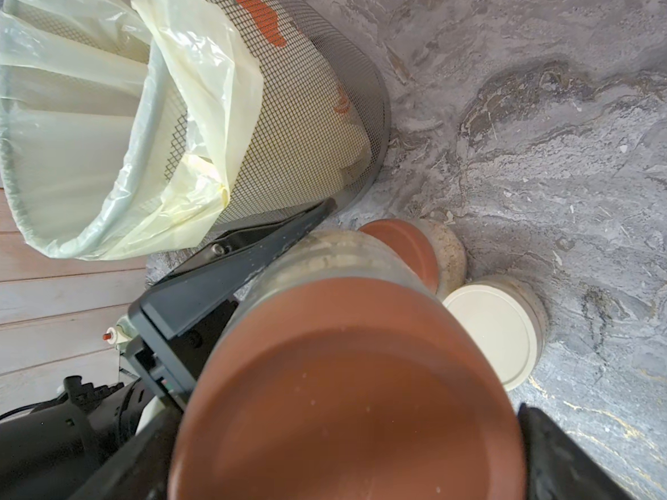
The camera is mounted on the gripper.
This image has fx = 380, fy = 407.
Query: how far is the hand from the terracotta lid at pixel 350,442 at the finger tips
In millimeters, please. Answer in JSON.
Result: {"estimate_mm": 20}
